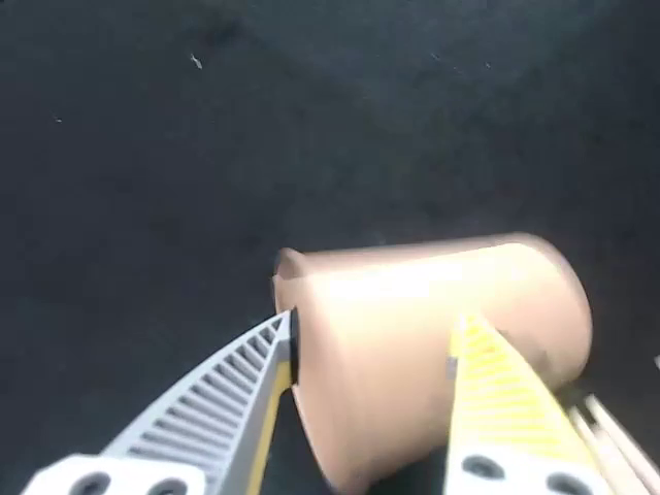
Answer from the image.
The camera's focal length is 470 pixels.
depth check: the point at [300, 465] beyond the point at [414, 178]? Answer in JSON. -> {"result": false}
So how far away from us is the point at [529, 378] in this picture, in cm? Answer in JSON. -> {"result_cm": 9.7}
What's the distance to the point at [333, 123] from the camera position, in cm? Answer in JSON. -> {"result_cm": 21.0}
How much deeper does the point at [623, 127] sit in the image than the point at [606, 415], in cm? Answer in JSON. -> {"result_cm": 5.0}
